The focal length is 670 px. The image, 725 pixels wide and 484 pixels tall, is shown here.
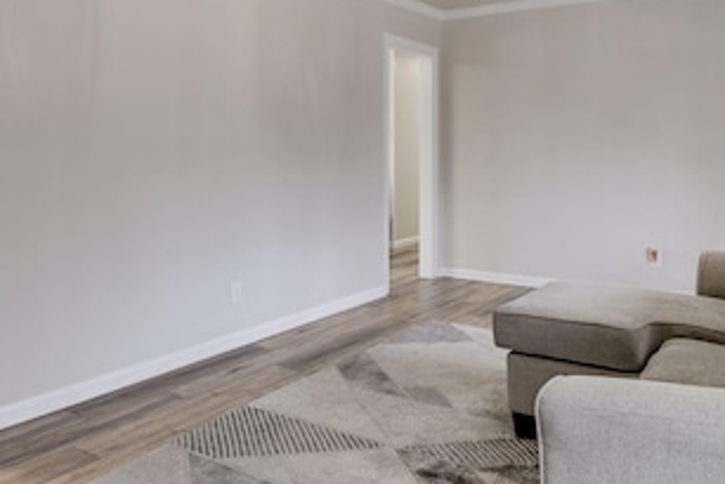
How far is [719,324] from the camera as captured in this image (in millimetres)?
2601

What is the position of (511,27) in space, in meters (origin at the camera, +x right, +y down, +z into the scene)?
(1.26, -1.83, 5.54)

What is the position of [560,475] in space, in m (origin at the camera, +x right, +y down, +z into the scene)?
(0.38, 0.43, 1.38)

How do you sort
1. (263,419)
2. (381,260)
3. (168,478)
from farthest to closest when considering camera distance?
(381,260)
(263,419)
(168,478)

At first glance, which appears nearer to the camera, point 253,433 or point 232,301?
point 253,433

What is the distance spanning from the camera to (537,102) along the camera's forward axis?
5516mm

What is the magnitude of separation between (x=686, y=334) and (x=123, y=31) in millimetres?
2787

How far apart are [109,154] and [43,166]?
13.5 inches

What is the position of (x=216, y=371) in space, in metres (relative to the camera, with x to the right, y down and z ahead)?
(-0.77, 0.66, 3.64)

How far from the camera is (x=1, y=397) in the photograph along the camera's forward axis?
9.46 feet

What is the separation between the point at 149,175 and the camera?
3402mm

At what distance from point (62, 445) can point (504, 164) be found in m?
4.10

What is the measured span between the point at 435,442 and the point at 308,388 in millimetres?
801

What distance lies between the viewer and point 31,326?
296cm

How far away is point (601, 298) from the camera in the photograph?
2.89 metres

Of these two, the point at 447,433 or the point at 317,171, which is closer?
the point at 447,433

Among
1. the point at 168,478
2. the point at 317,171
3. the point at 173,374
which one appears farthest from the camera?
the point at 317,171

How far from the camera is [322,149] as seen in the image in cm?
459

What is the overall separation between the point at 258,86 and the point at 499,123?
2493 mm

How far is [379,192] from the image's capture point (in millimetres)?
5224

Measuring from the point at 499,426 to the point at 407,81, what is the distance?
19.7 ft

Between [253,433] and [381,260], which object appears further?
[381,260]

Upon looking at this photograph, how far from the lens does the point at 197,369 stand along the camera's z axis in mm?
3673
